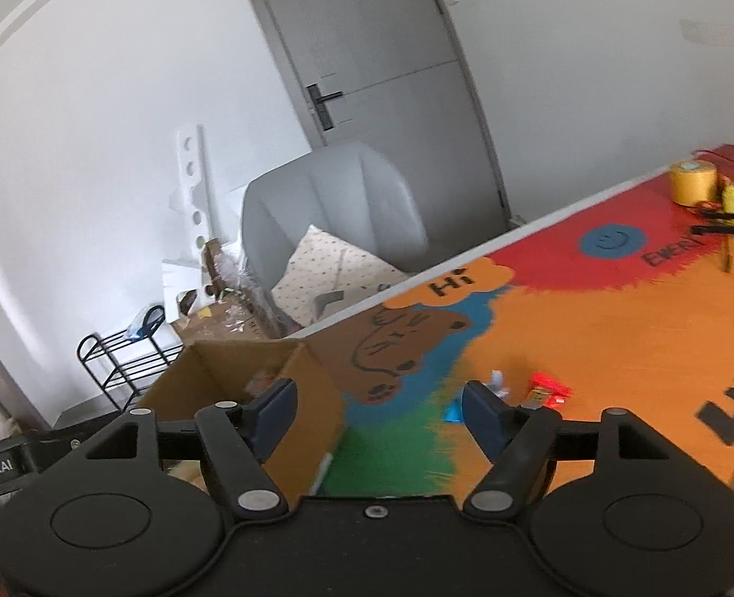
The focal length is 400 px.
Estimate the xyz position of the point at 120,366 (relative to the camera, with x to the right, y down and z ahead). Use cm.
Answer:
(-150.0, 41.9, 205.8)

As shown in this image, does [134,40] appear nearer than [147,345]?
Yes

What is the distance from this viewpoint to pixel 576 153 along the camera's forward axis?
1.244m

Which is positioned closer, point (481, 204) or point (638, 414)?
point (638, 414)

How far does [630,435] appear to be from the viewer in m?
0.074

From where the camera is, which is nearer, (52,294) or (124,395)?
(52,294)

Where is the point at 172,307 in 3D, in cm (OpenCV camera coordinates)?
(-89.0, 4.4, 166.2)

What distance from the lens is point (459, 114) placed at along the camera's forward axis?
72.22 inches

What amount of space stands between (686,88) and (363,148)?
89.2cm

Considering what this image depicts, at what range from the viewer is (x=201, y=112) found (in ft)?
5.296

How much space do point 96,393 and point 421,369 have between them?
2.579 metres

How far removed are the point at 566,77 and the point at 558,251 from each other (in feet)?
3.337

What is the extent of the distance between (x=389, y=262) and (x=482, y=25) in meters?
1.197

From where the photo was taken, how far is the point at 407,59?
1.676 m

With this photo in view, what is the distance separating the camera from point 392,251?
1.079 meters

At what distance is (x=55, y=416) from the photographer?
2.113m

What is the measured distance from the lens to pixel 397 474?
287mm

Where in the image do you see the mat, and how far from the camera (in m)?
[604,324], 0.329 m
